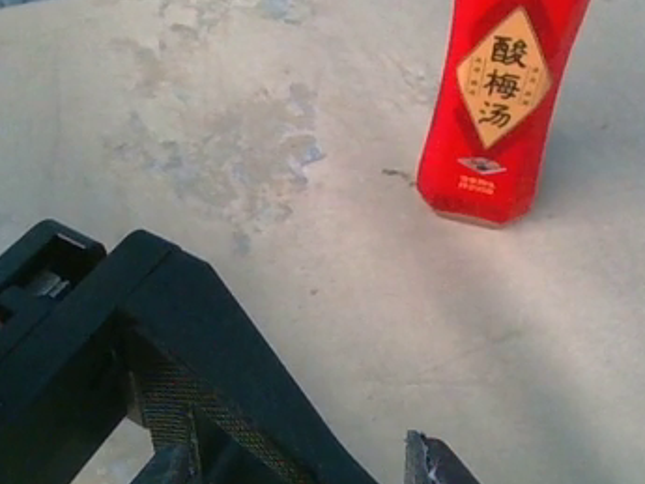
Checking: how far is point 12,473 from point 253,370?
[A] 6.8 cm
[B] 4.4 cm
B
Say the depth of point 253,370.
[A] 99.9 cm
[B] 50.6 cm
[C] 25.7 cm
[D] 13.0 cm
D
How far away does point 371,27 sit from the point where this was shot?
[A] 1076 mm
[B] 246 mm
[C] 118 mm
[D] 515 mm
D
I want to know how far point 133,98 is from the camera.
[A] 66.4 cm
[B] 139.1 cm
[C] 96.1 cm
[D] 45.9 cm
D
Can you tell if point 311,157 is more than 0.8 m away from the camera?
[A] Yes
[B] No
B
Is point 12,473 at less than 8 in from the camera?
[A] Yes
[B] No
A
